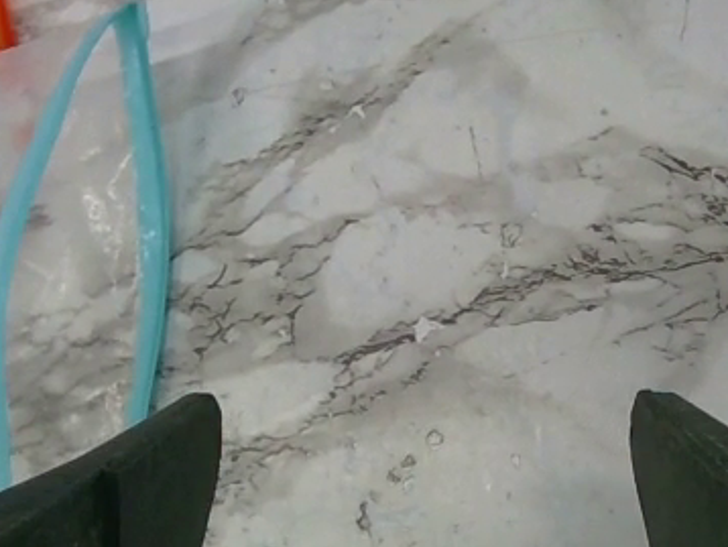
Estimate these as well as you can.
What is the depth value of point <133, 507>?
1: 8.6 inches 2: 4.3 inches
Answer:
2
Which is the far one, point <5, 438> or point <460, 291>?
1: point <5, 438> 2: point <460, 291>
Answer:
1
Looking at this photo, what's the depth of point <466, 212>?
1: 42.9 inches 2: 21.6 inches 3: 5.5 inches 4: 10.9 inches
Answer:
4
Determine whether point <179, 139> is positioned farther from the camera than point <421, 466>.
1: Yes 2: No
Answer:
1
